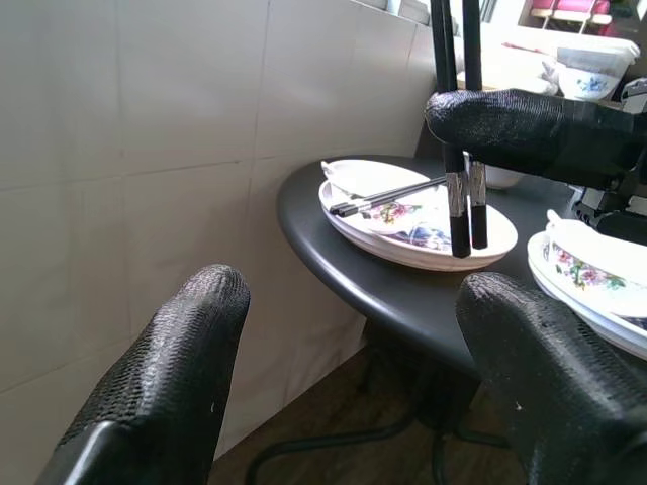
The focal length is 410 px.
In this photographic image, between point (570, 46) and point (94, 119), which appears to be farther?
point (570, 46)

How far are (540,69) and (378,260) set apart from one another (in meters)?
0.749

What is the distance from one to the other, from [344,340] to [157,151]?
0.809 metres

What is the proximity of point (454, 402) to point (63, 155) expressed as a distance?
748 millimetres

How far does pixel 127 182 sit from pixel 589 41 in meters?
0.981

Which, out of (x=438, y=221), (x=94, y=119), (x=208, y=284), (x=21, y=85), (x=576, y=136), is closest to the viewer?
(x=208, y=284)

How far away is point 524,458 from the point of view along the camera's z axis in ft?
0.239

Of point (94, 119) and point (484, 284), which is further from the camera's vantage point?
point (94, 119)

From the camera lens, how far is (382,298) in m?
0.350

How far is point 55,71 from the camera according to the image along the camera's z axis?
1.187 ft

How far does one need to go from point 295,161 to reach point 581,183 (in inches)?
21.51

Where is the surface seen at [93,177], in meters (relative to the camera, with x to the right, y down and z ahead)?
(-0.246, -0.070, 0.428)

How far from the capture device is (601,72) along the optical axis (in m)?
0.830

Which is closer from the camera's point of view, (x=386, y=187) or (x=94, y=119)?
(x=94, y=119)

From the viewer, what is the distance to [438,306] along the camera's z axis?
0.352 metres

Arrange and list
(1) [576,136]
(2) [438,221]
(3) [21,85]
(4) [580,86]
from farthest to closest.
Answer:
(4) [580,86], (2) [438,221], (3) [21,85], (1) [576,136]

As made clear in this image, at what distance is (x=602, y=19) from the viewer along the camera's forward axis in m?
1.100

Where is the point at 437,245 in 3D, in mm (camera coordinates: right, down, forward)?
(122, 2, 453)

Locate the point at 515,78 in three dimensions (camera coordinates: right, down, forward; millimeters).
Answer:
(417, -367, 902)

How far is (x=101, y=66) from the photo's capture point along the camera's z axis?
1.275ft

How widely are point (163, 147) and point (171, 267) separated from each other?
0.171 meters

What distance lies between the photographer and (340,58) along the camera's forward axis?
25.43 inches

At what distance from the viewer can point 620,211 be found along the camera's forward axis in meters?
0.156
